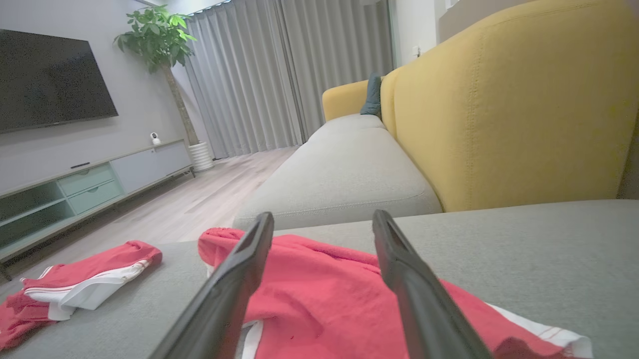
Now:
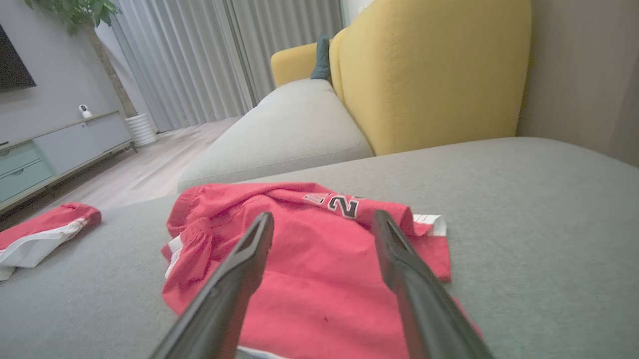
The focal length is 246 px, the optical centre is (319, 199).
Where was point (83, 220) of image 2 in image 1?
[145, 262]
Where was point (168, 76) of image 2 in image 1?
[229, 109]
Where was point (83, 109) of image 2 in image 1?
[153, 137]
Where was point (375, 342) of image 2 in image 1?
out of view
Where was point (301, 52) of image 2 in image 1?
[352, 89]
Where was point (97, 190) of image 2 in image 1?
[157, 210]
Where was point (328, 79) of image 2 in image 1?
[378, 114]
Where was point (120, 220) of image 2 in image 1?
[180, 263]
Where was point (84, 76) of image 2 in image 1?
[158, 108]
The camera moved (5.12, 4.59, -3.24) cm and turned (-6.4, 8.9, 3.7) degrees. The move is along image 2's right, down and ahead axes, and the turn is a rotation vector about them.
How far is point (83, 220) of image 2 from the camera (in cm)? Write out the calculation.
Match in image 1: (145, 262)
Lens distortion: too large to triangulate
Depth ≈ 39.5 cm
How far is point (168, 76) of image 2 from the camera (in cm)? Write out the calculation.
Match in image 1: (229, 109)
Lens distortion: small
Corrected for the turn = (229, 109) rotated by (6.4, -8.9, -3.7) degrees = (169, 76)
Disparity in x = 169 − 168 = 1 px, too small to triangulate
Depth ≈ 336.0 cm
